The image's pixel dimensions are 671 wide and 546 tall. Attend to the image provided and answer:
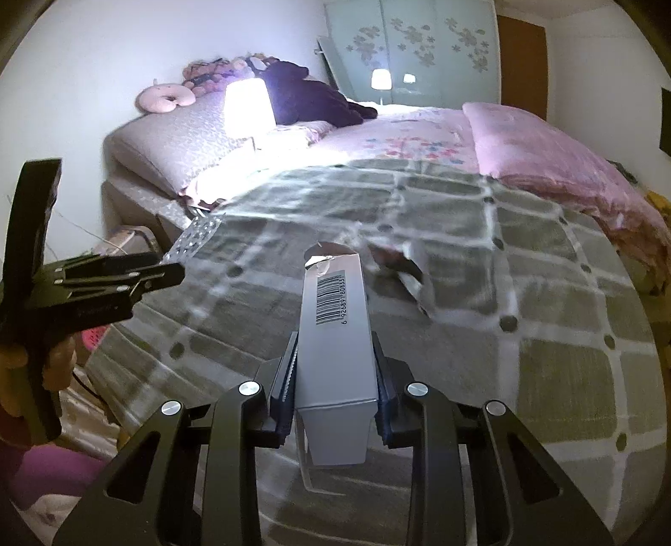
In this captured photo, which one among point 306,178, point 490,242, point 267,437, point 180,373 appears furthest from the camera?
point 306,178

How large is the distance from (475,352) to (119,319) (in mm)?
232

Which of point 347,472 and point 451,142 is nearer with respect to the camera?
point 347,472

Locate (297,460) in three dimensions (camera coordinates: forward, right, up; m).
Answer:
(0.122, -0.022, -0.108)

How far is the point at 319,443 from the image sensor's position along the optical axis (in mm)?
87

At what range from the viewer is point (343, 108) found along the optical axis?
4.278 ft

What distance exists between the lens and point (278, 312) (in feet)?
0.68

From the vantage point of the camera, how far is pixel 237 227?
1.008ft

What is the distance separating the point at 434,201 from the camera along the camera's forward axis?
306mm

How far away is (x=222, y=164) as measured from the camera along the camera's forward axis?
99.6 centimetres

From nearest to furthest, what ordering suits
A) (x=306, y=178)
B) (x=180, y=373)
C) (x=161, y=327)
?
(x=180, y=373) → (x=161, y=327) → (x=306, y=178)

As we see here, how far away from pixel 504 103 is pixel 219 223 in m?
3.71

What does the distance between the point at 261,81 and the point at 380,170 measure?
1.806 ft

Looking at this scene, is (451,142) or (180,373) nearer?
(180,373)

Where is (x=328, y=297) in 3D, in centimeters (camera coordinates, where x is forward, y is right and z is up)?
(11.2, -0.3, -1.1)

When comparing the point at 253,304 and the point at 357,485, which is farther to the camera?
the point at 253,304

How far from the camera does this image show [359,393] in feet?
0.26

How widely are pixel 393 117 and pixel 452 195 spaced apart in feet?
4.86

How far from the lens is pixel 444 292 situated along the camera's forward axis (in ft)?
0.66

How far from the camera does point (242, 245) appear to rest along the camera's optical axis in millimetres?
281

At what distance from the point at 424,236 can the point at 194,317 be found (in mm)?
236

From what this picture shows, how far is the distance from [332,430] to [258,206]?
0.32m

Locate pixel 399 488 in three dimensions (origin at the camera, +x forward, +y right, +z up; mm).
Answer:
(104, 35, -118)
